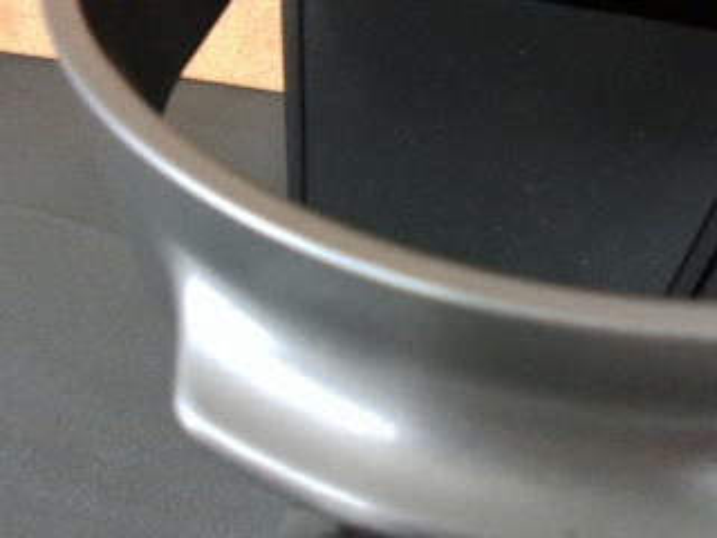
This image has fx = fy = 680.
> As seen in the photo, which lies farther from the camera: the point at (339, 126) or the point at (30, 43)?
[A] the point at (339, 126) [B] the point at (30, 43)
[B] the point at (30, 43)
> From where this photo was taken, how far away is the point at (283, 184)?
[A] 278 millimetres [B] 467 millimetres
[B] 467 millimetres
> Checking: how far is the point at (399, 227) from my camera right now?
[A] 205 millimetres [B] 953 millimetres [C] 442 millimetres
[A] 205 millimetres
